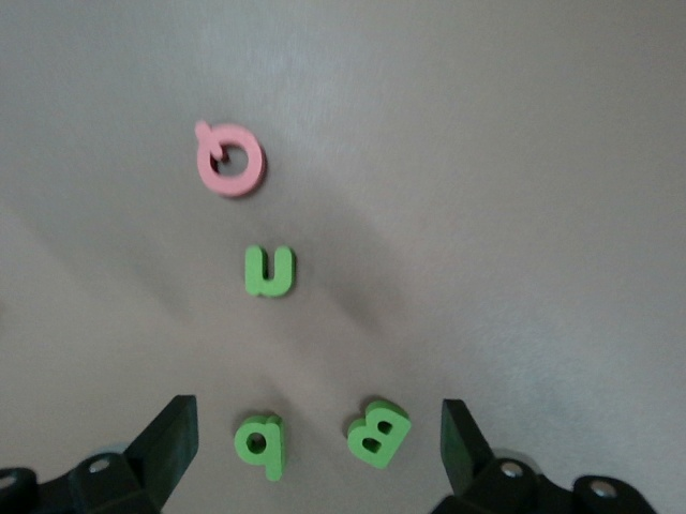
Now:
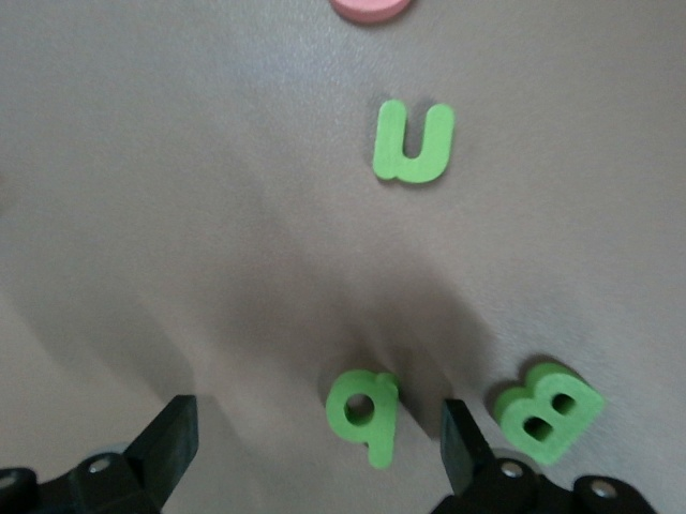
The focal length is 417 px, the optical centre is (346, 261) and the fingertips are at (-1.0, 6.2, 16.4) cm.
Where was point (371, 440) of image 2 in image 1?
[266, 463]
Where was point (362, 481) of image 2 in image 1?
[264, 491]
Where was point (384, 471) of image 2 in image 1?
[279, 483]
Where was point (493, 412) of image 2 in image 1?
[346, 436]
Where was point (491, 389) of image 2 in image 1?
[344, 420]
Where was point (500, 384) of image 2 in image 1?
[349, 416]
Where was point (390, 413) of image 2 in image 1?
[277, 443]
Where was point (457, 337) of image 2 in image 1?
[317, 388]
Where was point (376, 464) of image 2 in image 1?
[271, 478]
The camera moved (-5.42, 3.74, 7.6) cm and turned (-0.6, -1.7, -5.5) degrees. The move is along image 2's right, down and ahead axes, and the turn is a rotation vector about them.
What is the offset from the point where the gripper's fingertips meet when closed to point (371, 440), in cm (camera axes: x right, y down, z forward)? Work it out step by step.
In image 1: (266, 463)
Lens distortion: small
Corrected for the turn = (266, 463) rotated by (0.6, 1.7, 5.5) degrees = (261, 449)
Disparity in x = 261 - 371 = -110 px
Pixels from centre = 261 - 346 = -85 px
Depth = (focal length * move right - pixels from centre * move ahead) / disparity = (417 * (-5.42) - (-85) * 7.6) / (-110) = (-2260.14 - (-646)) / (-110) = -1614.14 / (-110) = 14.7 cm
Right of the camera = (x - centre x) * depth / focal length = (371 - 346) * 14.7 / 417 = 0.9 cm
Down from the camera = (y - centre y) * depth / focal length = (440 - 261) * 14.7 / 417 = 6.3 cm
Offset = (right, down, depth) - fingertips = (0.9, 6.3, 14.7) - (-1.0, 6.2, 16.4) = (1.9, 0.1, -1.7) cm
Is that point where the fingertips would close? yes
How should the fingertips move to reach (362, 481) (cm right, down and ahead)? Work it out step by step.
In image 1: (264, 491)
Lens distortion: small
Corrected for the turn = (264, 491) rotated by (0.6, 1.7, 5.5) degrees = (256, 476)
Disparity in x = 256 - 362 = -106 px
Pixels from centre = 256 - 346 = -90 px
Depth = (focal length * move right - pixels from centre * move ahead) / disparity = (417 * (-5.42) - (-90) * 7.6) / (-106) = (-2260.14 - (-684)) / (-106) = -1576.14 / (-106) = 14.9 cm
Right of the camera = (x - centre x) * depth / focal length = (362 - 346) * 14.9 / 417 = 0.6 cm
Down from the camera = (y - centre y) * depth / focal length = (481 - 261) * 14.9 / 417 = 7.9 cm
Offset = (right, down, depth) - fingertips = (0.6, 7.9, 14.9) - (-1.0, 6.2, 16.4) = (1.6, 1.7, -1.5) cm
Is that point where the fingertips would close? maybe
